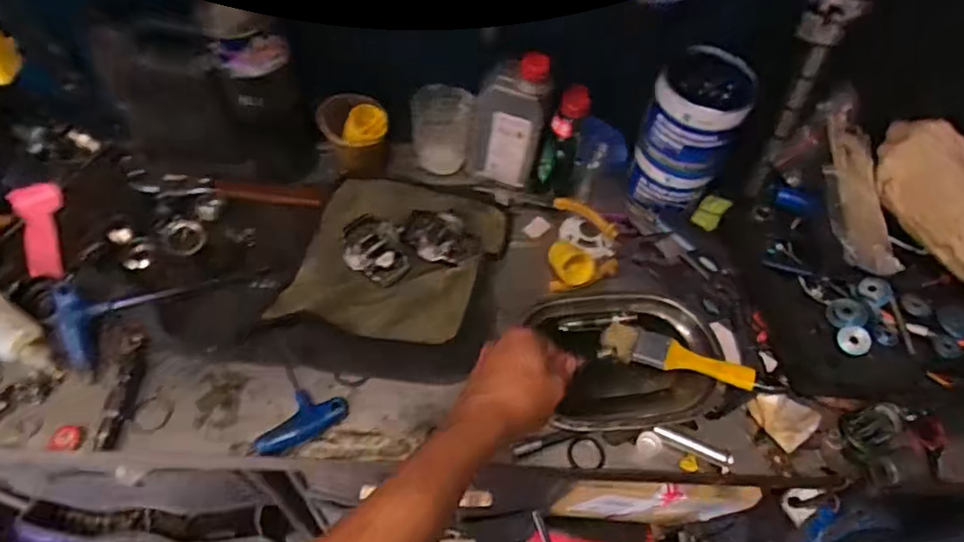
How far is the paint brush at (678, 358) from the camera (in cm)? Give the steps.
Edges: (601, 336), (757, 375)
Real size across the view ≈ 16.6 cm
Size in the image = √((757 - 601)² + (375 - 336)²) = 161 px
Focal length ≈ 600 px
Distance from the camera = focal length · real size / size in the image = 600 · 16.6 / 161 = 61.9 cm
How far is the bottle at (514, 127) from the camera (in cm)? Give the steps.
Edges: (529, 51), (496, 182)
Real size across the view ≈ 15.8 cm
Size in the image = √((529 - 496)² + (182 - 51)²) = 135 px
Distance from the camera = focal length · real size / size in the image = 600 · 15.8 / 135 = 70.2 cm
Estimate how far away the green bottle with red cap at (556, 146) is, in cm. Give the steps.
Edges: (575, 84), (548, 193)
Real size across the view ≈ 13.1 cm
Size in the image = √((575 - 548)² + (193 - 84)²) = 112 px
Distance from the camera = focal length · real size / size in the image = 600 · 13.1 / 112 = 70.2 cm
